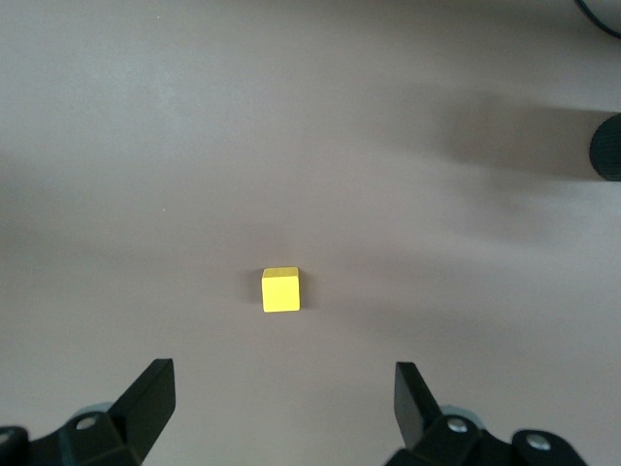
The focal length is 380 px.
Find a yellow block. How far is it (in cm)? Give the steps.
Location: (281, 281)
Endpoints: (262, 290), (299, 288)
Apparent span = √((299 − 262)² + (290 − 288)²) = 37 px
True span ≈ 5.0 cm
Distance = focal length × true span ÷ apparent span = 380 × 5.0 ÷ 37 = 51.4 cm
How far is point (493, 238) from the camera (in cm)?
54.5
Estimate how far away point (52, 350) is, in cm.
57.3
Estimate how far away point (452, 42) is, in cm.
49.5
